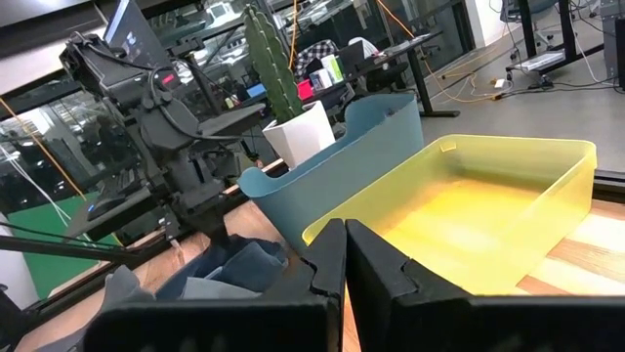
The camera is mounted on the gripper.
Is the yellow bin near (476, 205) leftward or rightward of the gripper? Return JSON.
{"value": "right"}

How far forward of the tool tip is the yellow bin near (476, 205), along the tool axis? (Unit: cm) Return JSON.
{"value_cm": 25.6}

